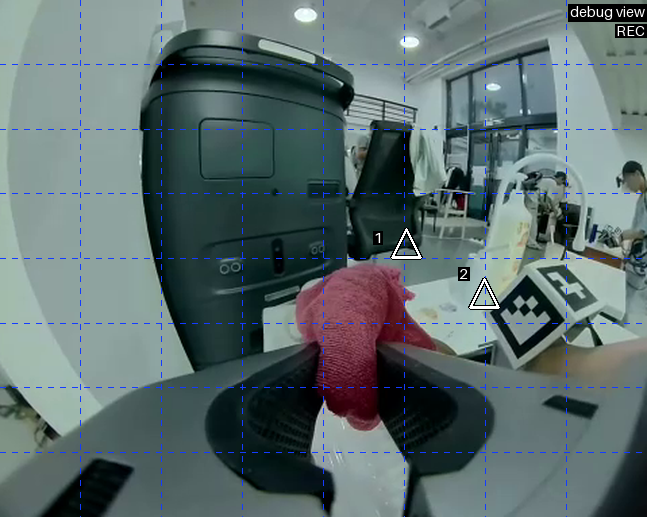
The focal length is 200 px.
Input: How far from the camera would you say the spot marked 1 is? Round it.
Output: Roughly 1.05 m.
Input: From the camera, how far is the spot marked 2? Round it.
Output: Approximately 0.41 m.
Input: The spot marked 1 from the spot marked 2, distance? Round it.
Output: It's about 0.67 m.
